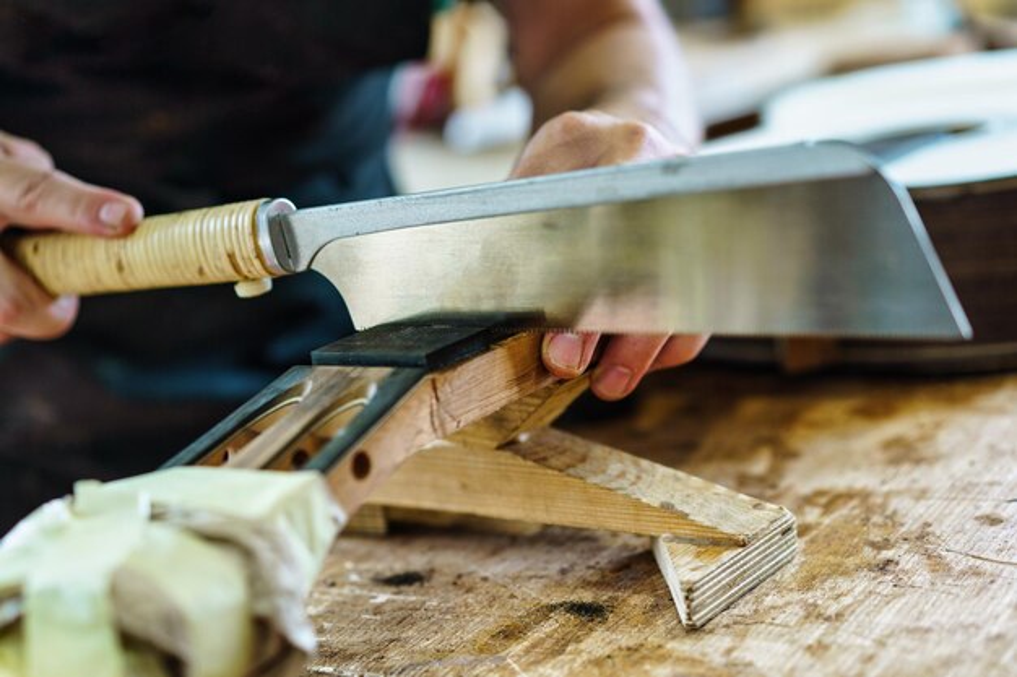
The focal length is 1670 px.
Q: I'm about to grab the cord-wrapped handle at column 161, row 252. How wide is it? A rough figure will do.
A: 29 millimetres.
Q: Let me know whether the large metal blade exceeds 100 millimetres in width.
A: No.
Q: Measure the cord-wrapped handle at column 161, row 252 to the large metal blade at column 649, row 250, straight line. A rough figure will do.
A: 227 millimetres.
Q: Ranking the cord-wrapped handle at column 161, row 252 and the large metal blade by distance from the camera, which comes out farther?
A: The cord-wrapped handle.
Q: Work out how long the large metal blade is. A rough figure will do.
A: 227 millimetres.
